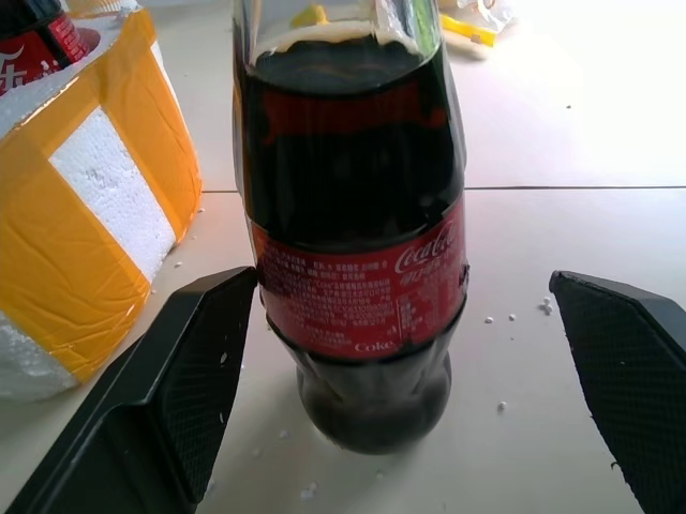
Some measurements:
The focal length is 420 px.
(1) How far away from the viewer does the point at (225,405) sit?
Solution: About 78 mm
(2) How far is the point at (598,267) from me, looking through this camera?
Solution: About 185 mm
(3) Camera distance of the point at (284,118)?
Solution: About 71 mm
